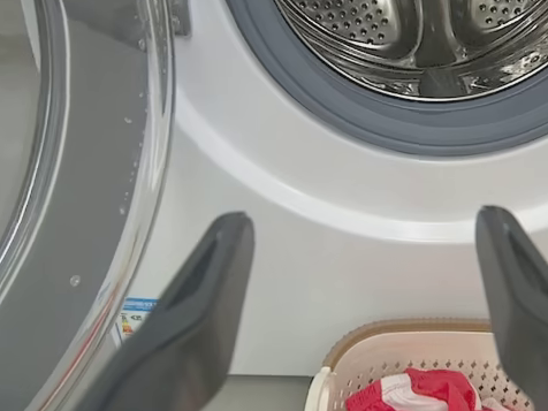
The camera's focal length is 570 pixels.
How far back from point (302,134) is point (436,313) along the optical axis? Roughly is fine. 8 centimeters.
Between point (351,312) and point (500,197), which is at greater depth? Point (351,312).
how far point (436,313) from point (230,200)
Roughly is fine. 24 centimeters.
depth check: point (393,320) vs point (510,172), which is farther Point (393,320).
Judge whether point (230,200) lies more than 30 centimeters away from the camera. Yes.
